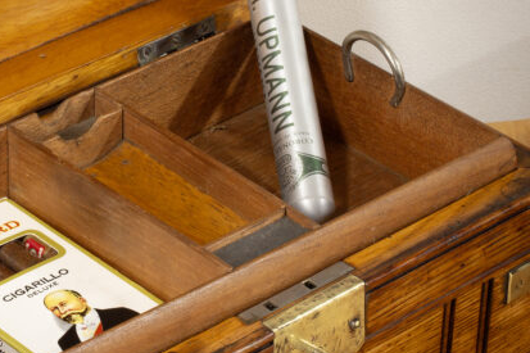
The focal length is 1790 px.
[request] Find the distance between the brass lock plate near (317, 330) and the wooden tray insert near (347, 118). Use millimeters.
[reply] Approx. 190 mm
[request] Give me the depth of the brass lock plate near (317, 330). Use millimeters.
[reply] Approx. 720 mm
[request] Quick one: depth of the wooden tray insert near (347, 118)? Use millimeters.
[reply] Approx. 887 mm
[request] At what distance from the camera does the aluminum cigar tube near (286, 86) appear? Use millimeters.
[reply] Approx. 849 mm
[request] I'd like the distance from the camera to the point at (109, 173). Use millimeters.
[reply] Approx. 860 mm
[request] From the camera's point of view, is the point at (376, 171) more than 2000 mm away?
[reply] No
